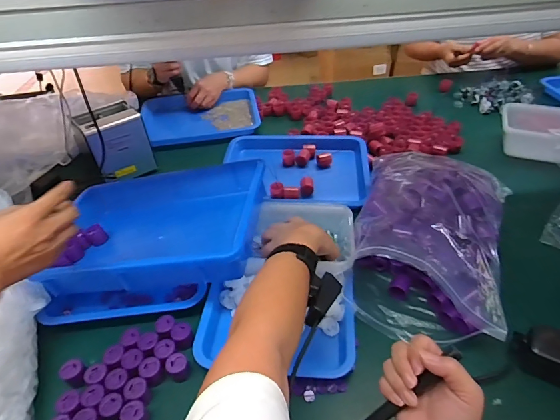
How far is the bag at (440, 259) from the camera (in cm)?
61.9
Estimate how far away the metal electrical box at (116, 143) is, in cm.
84.8
